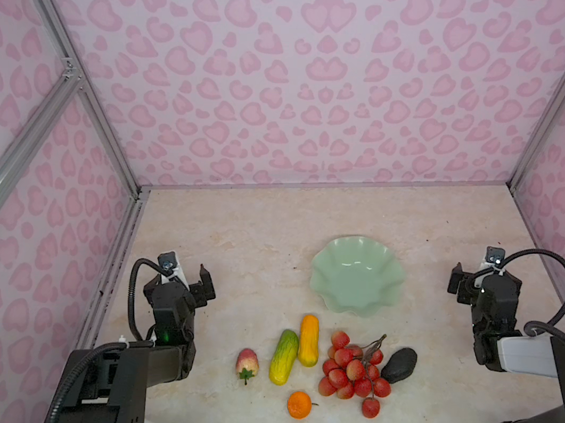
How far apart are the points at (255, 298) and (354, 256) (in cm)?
27.2
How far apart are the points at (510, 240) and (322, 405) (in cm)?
68.8
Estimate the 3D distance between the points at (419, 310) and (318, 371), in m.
0.290
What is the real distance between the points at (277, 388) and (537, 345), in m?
0.502
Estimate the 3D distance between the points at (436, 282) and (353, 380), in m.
0.365
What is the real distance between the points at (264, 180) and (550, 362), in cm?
90.8
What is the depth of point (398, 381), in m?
0.843
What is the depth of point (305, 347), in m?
0.870
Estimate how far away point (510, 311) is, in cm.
71.2
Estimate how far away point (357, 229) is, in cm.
112.8
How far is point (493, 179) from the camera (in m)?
1.269
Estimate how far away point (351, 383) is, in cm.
82.2
